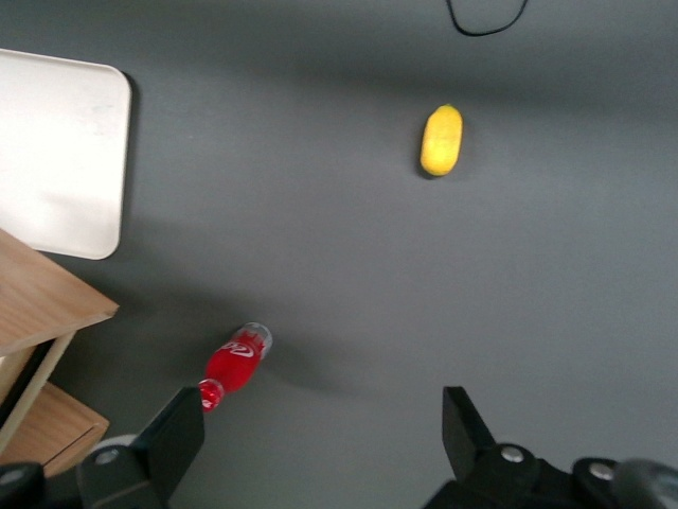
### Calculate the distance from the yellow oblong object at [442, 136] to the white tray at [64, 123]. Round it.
Roughly 52 cm

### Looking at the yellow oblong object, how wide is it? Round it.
Roughly 5 cm

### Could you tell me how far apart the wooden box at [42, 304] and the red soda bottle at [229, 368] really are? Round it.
Roughly 19 cm

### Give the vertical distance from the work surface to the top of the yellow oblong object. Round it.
Roughly 5 cm

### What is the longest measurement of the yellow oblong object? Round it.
Roughly 9 cm

